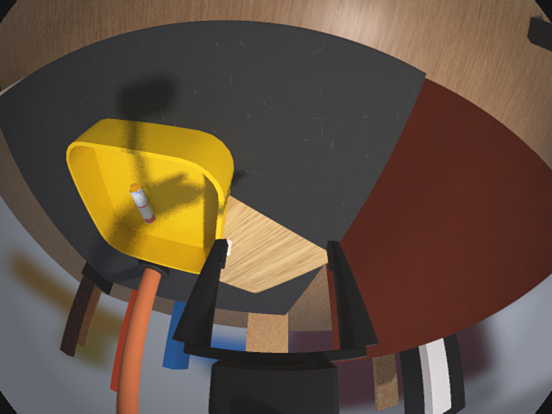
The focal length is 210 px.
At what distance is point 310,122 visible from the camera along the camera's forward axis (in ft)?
0.66

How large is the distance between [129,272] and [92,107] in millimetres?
556

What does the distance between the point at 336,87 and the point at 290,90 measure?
0.05 m

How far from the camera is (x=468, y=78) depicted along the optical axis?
0.52 metres

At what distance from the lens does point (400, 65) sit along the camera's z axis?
145 millimetres

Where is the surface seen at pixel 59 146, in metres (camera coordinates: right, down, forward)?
(-0.370, -0.104, 0.201)

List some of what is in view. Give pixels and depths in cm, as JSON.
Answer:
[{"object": "bin", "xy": [162, 185], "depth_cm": 26.5}, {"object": "battery", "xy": [142, 203], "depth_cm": 26.7}]

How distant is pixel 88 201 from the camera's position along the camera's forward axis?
0.22 metres

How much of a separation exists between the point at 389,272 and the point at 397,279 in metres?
0.04

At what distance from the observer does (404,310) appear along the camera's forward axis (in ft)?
1.21

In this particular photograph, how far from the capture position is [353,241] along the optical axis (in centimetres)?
69.9

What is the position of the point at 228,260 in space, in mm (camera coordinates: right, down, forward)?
(-101, 114, 417)

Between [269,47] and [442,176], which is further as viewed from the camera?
[442,176]

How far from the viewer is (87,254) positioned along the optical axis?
1.600 feet

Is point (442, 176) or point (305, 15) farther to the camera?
point (305, 15)

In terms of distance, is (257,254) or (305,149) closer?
(305,149)

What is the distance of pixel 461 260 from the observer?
0.807ft

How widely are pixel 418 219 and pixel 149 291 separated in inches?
25.55
